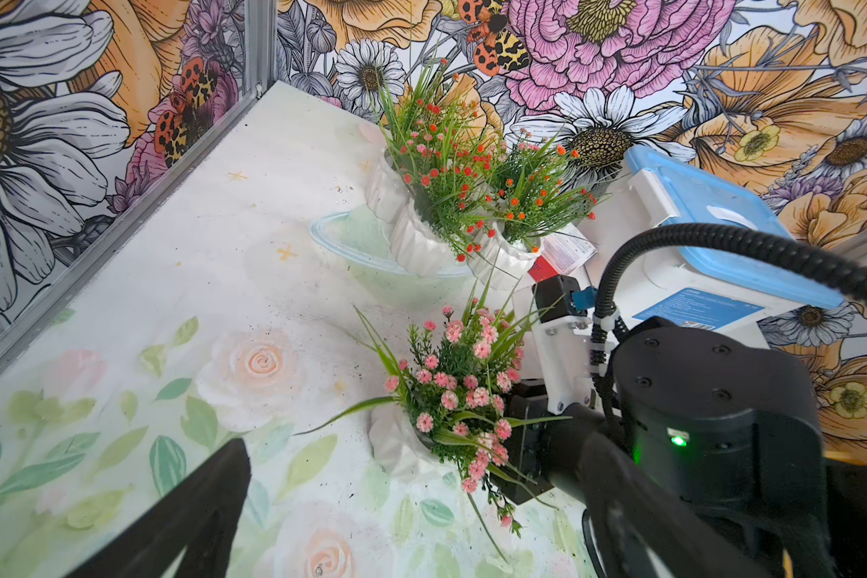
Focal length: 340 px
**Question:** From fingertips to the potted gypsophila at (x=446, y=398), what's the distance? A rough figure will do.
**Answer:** About 14 cm.

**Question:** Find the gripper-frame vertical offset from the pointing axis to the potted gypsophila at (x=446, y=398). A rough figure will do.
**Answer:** Down 9 cm.

